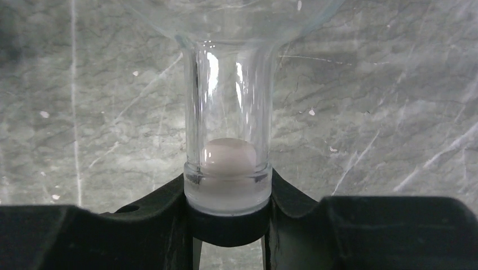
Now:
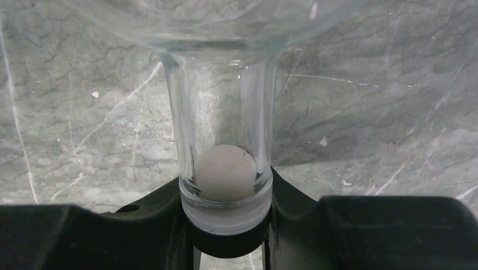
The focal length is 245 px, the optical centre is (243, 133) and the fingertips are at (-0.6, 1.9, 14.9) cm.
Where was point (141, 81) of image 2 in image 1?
[171, 62]
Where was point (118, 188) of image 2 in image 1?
[145, 156]
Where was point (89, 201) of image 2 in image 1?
[120, 168]
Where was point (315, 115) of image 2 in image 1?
[304, 88]
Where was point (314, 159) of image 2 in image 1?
[305, 127]
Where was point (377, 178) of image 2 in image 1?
[358, 144]
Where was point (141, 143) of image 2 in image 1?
[167, 114]
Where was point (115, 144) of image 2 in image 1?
[147, 115]
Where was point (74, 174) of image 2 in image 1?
[111, 143]
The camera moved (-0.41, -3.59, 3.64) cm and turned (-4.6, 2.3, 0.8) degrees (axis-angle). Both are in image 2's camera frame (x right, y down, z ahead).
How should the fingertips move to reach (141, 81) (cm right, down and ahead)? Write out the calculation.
In image 1: (171, 62)
Lens distortion: small
Corrected for the turn = (171, 62) rotated by (4.6, -2.3, -0.8) degrees = (157, 40)
Parallax in y = 40 - 81 = -41 px
Pixels from centre = 40 - 133 = -93 px
Depth = (focal length * move down - pixels from centre * move ahead) / parallax = (245 * (-3.59) - (-93) * 3.64) / (-41) = (-879.55 - (-338.52)) / (-41) = -541.03 / (-41) = 13.2 cm
Right of the camera = (x - centre x) * depth / focal length = (141 - 243) * 13.2 / 245 = -5.5 cm
Down from the camera = (y - centre y) * depth / focal length = (81 - 133) * 13.2 / 245 = -2.8 cm
Offset = (right, down, depth) - fingertips = (-5.5, -2.8, 13.2) - (-0.6, 1.9, 14.9) = (-4.9, -4.7, -1.7) cm
Between the fingers? no
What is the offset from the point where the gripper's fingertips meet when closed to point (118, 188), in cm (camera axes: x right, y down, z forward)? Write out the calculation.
In image 1: (145, 156)
Lens distortion: small
Corrected for the turn = (145, 156) rotated by (4.6, -2.3, -0.8) degrees = (134, 138)
Parallax in y = 138 - 188 = -50 px
Pixels from centre = 138 - 133 = 5 px
Depth = (focal length * move down - pixels from centre * move ahead) / parallax = (245 * (-3.59) - 5 * 3.64) / (-50) = (-879.55 - 18.2) / (-50) = -897.75 / (-50) = 18.0 cm
Right of the camera = (x - centre x) * depth / focal length = (118 - 243) * 18.0 / 245 = -9.2 cm
Down from the camera = (y - centre y) * depth / focal length = (188 - 133) * 18.0 / 245 = 4.0 cm
Offset = (right, down, depth) - fingertips = (-9.2, 4.0, 18.0) - (-0.6, 1.9, 14.9) = (-8.6, 2.1, 3.1) cm
Between the fingers? no
